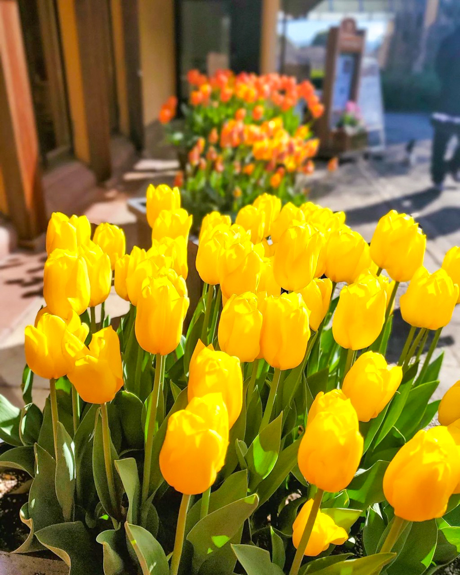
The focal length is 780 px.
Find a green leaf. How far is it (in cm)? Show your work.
Position in the image: (65, 472)
Edge pixels: (59, 421), (67, 520)
Size in pixels = sqrt((67 - 59)**2 + (520 - 421)**2) = 99 px
Actual size ~ 7.9 cm
Depth = focal length * actual size / size in pixels = 780 * 7.9 / 99 = 62.2 cm
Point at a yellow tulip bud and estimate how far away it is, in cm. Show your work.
Position in the image: (195, 445)
Edge pixels: (181, 492), (212, 393)
Size in pixels = sqrt((212 - 181)**2 + (492 - 393)**2) = 104 px
Actual size ~ 6.9 cm
Depth = focal length * actual size / size in pixels = 780 * 6.9 / 104 = 51.8 cm
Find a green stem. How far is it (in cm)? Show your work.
Position in the image: (152, 426)
Edge pixels: (142, 502), (160, 355)
Size in pixels = sqrt((160 - 142)**2 + (502 - 355)**2) = 148 px
Actual size ~ 11.6 cm
Depth = focal length * actual size / size in pixels = 780 * 11.6 / 148 = 61.1 cm
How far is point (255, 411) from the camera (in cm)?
66.2
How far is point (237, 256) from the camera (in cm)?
61.4
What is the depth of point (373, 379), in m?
0.574
